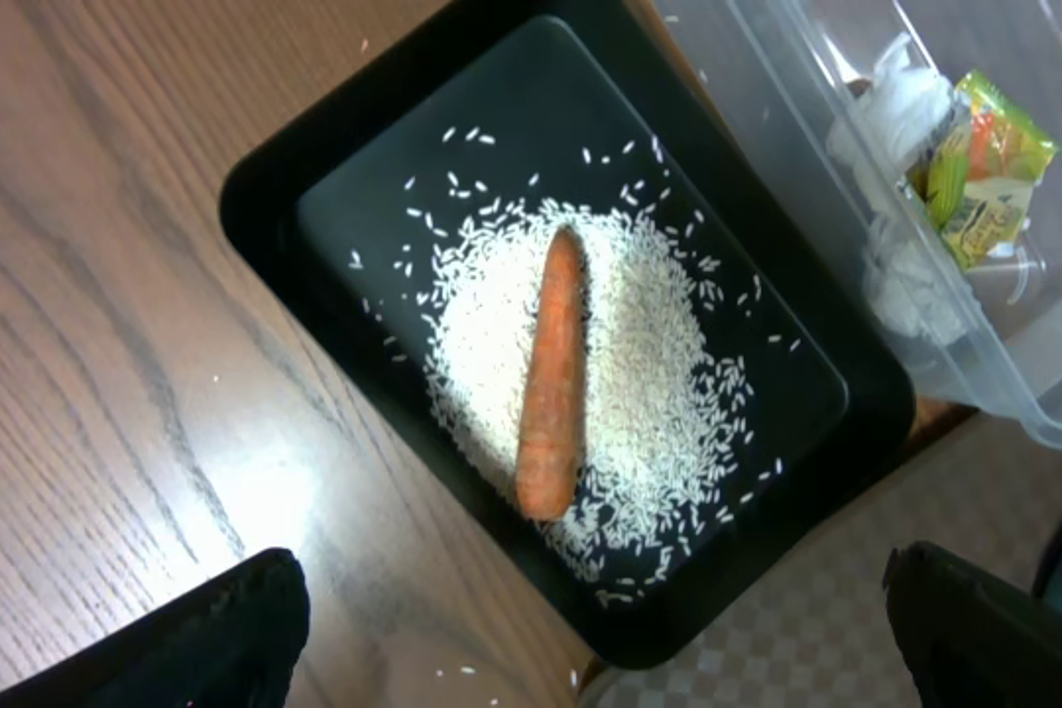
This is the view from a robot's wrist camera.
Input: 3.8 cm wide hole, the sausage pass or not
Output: yes
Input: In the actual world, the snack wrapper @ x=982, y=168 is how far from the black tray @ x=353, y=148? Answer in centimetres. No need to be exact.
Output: Taking depth into account, the snack wrapper and the black tray are 28 cm apart.
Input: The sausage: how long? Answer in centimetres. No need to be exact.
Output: A ruler laid along the sausage would read about 14 cm.
